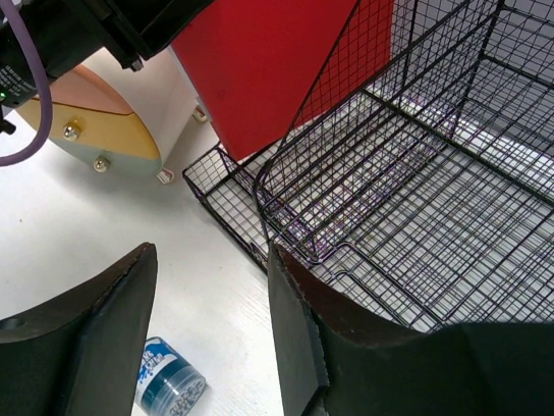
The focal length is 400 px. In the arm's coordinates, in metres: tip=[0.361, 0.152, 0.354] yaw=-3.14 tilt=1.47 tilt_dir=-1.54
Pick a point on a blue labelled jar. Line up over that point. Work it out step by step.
Blue labelled jar: pixel (170, 385)
Spot straight below the gripper: (294, 392)
Offset right in the picture ≈ -0.118 m
Offset up in the picture ≈ 0.001 m
Picture right, in the arm's axes = (cos(yaw), sin(yaw)) = (cos(-3.14), sin(-3.14)) = (-1.000, -0.002)
Picture up, in the arm's axes = (-sin(yaw), cos(yaw)) = (0.002, -1.000)
Move = offset right · picture right + offset up · picture up = -0.118 · (-1.000, -0.002) + 0.001 · (0.002, -1.000) = (0.118, -0.001) m
New position = tip + move = (0.361, 0.152) + (0.118, -0.001) = (0.479, 0.151) m
Distance to move = √(0.118² + (-0.001)²) = 0.118 m
Lined up before moving (within 0.02 m)? 0.118 ≥ 0.02, so no
